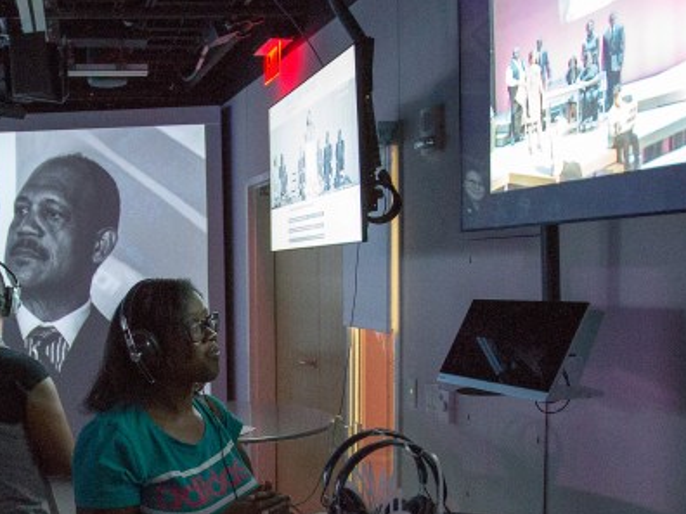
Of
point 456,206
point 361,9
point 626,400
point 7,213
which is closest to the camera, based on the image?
point 626,400

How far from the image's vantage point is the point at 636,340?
258 centimetres

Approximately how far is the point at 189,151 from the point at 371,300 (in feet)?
11.6

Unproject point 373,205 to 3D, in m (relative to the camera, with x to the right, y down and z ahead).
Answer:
(0.10, -0.21, 3.64)

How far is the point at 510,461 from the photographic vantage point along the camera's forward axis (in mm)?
3125

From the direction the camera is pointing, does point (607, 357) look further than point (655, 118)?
Yes

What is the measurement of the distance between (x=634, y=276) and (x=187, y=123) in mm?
5327

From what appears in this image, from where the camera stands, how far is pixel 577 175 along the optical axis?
2.44 meters

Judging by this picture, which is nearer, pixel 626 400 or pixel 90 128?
pixel 626 400

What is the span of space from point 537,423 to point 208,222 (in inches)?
188

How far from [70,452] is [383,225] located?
215cm

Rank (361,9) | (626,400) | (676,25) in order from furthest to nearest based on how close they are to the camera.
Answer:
(361,9) → (626,400) → (676,25)

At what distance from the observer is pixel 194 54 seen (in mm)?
6535

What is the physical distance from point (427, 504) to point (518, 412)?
1.45 metres

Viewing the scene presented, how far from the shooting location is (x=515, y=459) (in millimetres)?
3096

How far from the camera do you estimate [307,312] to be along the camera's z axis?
5.74m

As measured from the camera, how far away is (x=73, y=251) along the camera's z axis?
23.2ft

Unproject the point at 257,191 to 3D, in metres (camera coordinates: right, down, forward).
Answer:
(-0.70, -0.50, 6.54)

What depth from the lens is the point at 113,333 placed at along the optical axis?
1.83 meters

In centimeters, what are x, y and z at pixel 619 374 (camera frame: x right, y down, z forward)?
(77, 35, 263)

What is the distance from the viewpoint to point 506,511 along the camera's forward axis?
3.14 m

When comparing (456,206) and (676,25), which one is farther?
(456,206)

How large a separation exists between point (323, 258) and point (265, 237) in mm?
1366
